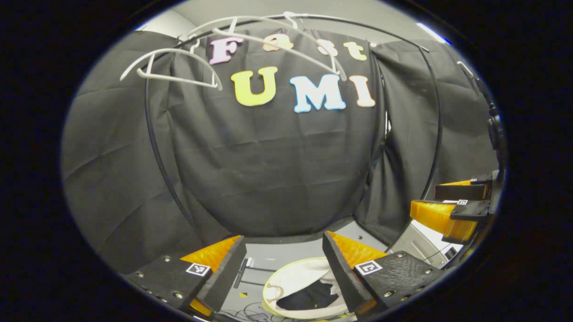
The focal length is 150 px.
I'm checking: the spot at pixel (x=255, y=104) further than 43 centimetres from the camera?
Yep.
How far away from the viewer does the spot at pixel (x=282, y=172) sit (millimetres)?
Maybe 921 millimetres.
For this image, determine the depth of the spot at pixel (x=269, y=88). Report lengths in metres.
Estimated at 0.779 metres.
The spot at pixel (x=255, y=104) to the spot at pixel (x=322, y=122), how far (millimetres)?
The distance is about 406 millimetres.
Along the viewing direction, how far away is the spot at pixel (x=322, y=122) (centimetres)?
The camera is 83.2 centimetres from the spot at pixel (x=322, y=122).
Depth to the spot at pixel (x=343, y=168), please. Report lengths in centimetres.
Estimated at 90.2 centimetres.
